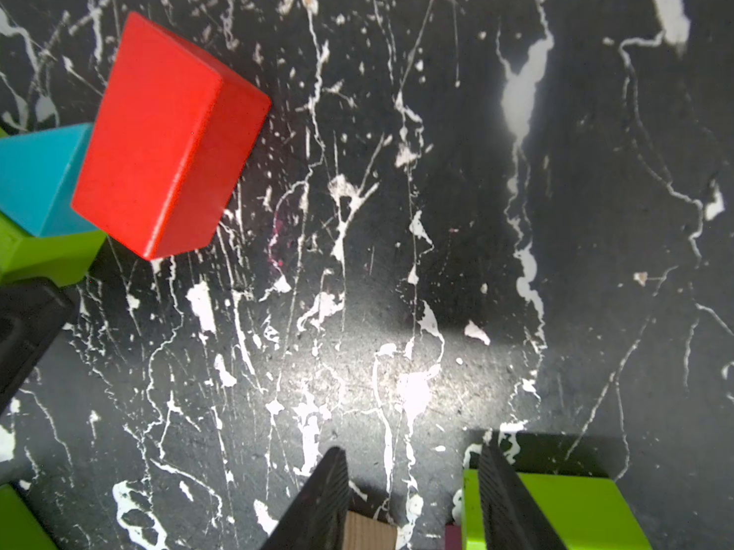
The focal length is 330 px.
Question: Before grasping the green block seen at column 583, row 504, what lateral and vertical alignment move is needed?
Answer: Translate 5.7 centimetres to the right and 4.0 centimetres down.

Question: What is the fingertip distance to the red block seen at column 182, row 115?
Answer: The red block seen at column 182, row 115 is 11.5 centimetres away.

